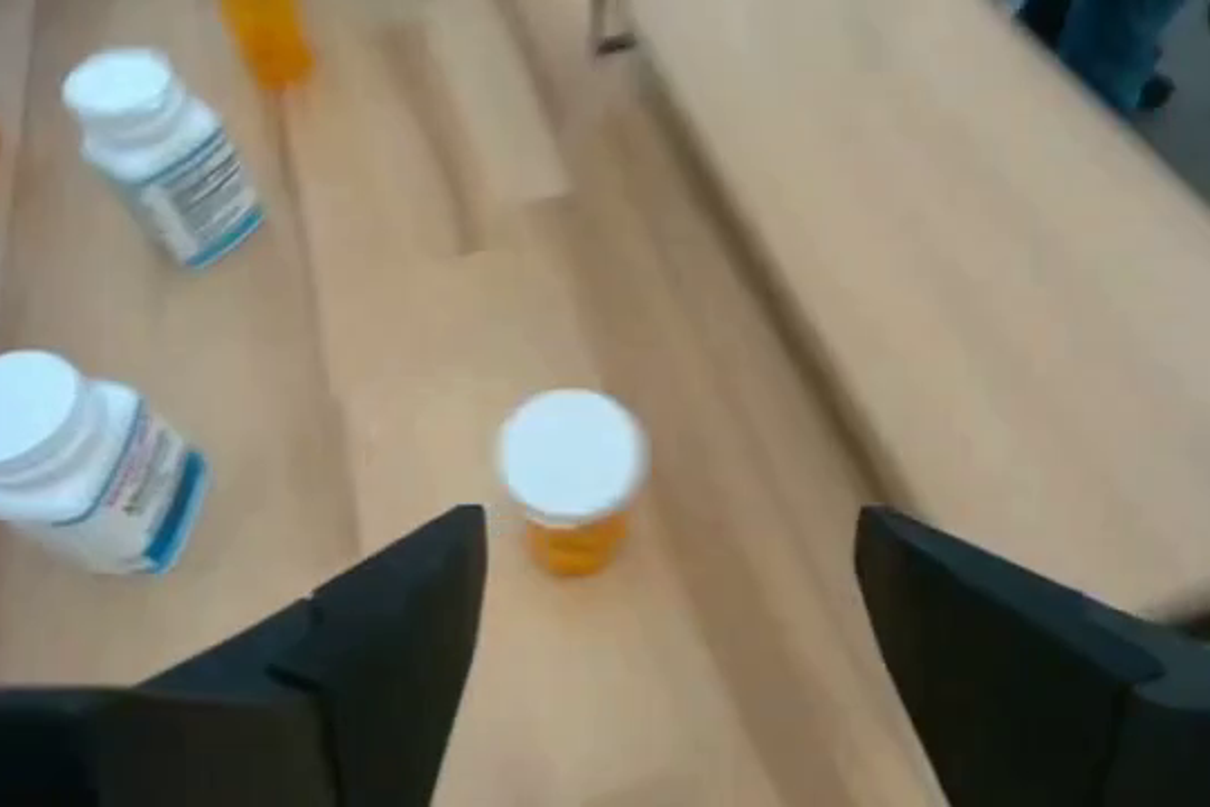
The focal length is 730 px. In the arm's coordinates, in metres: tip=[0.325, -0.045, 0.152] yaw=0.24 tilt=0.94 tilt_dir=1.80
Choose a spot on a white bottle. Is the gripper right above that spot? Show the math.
White bottle: pixel (75, 460)
Where the gripper would land: (638, 732)
Error right in the picture ≈ -0.169 m
Error up in the picture ≈ 0.061 m
Picture right, in the arm's axes = (cos(yaw), sin(yaw)) = (cos(0.24), sin(0.24)) = (0.971, 0.238)
Picture up, in the arm's axes = (-sin(yaw), cos(yaw)) = (-0.238, 0.971)
Move = error right × picture right + error up × picture up = -0.169 × (0.971, 0.238) + 0.061 × (-0.238, 0.971) = (-0.179, 0.019) m
New position = tip + move = (0.325, -0.045) + (-0.179, 0.019) = (0.146, -0.026) m
Distance to move = √((-0.179)² + 0.019²) = 0.180 m
Lined up (within 0.02 m)? 0.180 ≥ 0.02, so no
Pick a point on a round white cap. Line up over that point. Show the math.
Round white cap: pixel (5, 404)
Where the gripper would land: (638, 732)
Error right in the picture ≈ -0.183 m
Error up in the picture ≈ 0.071 m
Picture right, in the arm's axes = (cos(yaw), sin(yaw)) = (cos(0.24), sin(0.24)) = (0.971, 0.238)
Picture up, in the arm's axes = (-sin(yaw), cos(yaw)) = (-0.238, 0.971)
Move = error right × picture right + error up × picture up = -0.183 × (0.971, 0.238) + 0.071 × (-0.238, 0.971) = (-0.195, 0.025) m
New position = tip + move = (0.325, -0.045) + (-0.195, 0.025) = (0.130, -0.020) m
Distance to move = √((-0.195)² + 0.025²) = 0.197 m
Lined up already (within 0.02 m)? 0.197 ≥ 0.02, so no
